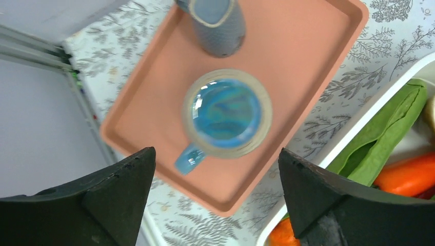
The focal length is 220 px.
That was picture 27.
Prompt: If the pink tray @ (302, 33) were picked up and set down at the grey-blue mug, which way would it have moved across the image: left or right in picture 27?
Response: left

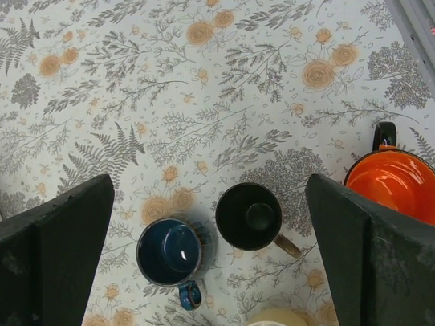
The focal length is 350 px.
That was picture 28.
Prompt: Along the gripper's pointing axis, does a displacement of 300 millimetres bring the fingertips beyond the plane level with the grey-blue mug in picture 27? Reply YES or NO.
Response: YES

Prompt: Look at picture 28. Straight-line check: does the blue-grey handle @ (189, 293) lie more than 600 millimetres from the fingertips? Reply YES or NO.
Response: NO

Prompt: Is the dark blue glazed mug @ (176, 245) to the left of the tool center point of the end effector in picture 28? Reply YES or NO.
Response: YES

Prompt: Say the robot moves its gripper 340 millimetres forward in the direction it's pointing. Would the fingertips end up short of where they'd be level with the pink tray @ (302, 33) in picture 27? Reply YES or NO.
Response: NO

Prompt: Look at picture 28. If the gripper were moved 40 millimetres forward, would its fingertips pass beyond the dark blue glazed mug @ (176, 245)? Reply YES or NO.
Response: NO

